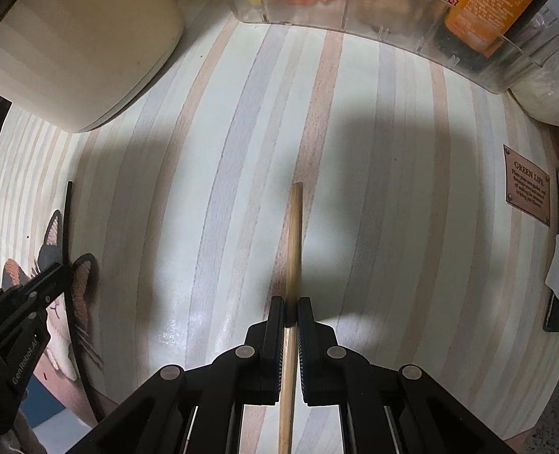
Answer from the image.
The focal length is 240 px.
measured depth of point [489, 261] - 12.5 centimeters
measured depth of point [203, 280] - 13.7 centimeters
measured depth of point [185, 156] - 14.5 centimeters
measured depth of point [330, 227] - 13.5 centimeters
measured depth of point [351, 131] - 13.8 centimeters
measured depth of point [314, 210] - 13.5 centimeters
